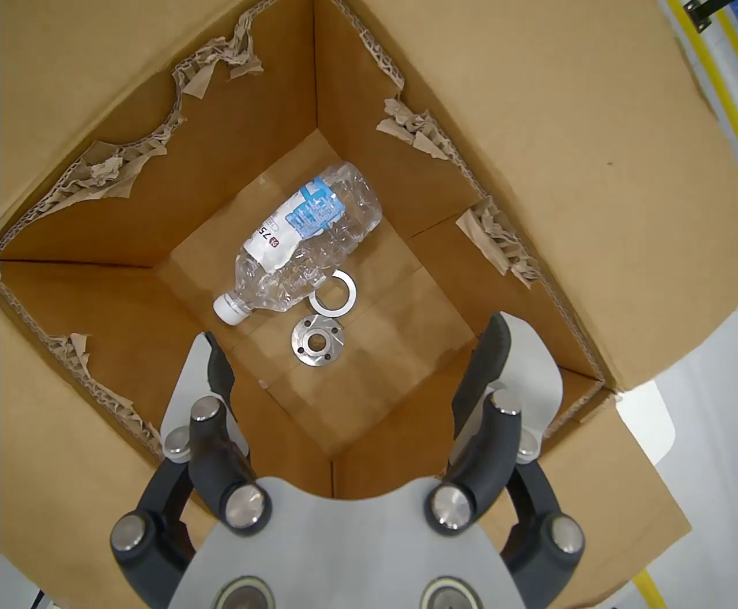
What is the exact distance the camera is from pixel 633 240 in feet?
0.49

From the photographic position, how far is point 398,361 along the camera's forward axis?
0.32 m

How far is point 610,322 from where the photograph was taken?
0.16 meters

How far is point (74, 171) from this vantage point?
0.435ft

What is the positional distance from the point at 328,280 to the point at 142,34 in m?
0.22

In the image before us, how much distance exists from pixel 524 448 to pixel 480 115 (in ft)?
0.50

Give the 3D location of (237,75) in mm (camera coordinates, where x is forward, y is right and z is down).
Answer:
(157, -77, -133)

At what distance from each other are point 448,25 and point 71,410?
276 millimetres

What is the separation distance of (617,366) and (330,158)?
0.975 ft

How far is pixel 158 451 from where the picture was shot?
0.15m

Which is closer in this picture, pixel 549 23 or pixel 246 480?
pixel 246 480

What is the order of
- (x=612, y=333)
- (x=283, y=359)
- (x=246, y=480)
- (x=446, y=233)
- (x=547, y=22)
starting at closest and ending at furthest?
(x=246, y=480), (x=547, y=22), (x=612, y=333), (x=446, y=233), (x=283, y=359)

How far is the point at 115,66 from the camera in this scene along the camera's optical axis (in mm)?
115

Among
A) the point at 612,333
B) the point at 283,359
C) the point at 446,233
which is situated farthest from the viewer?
the point at 283,359

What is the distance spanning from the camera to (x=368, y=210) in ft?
0.85

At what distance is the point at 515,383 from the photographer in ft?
0.26

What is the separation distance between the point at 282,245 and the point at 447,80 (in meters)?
0.17

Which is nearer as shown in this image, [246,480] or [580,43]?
[246,480]

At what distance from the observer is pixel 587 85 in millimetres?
134

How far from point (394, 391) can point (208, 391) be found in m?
0.26

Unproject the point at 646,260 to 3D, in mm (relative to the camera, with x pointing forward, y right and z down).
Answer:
(152, 161, -23)

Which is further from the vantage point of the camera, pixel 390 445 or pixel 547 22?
pixel 390 445

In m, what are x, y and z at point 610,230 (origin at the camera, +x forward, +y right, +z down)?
(0.150, 0.137, -0.039)
